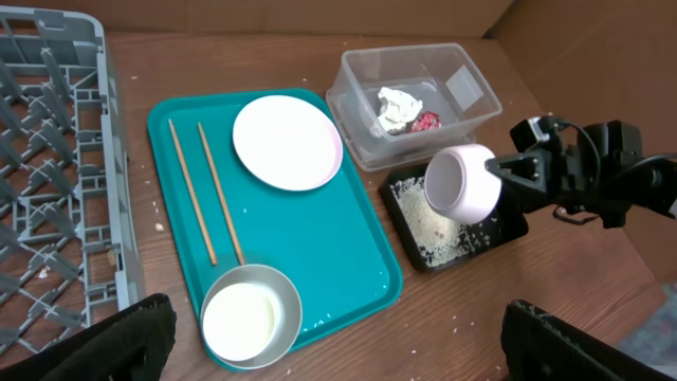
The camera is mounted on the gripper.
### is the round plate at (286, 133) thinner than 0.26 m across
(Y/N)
Y

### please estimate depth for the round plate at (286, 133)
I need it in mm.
592

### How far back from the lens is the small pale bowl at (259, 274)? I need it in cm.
44.6

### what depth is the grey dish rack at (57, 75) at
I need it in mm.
453

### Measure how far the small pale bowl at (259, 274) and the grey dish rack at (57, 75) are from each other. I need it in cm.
37.8

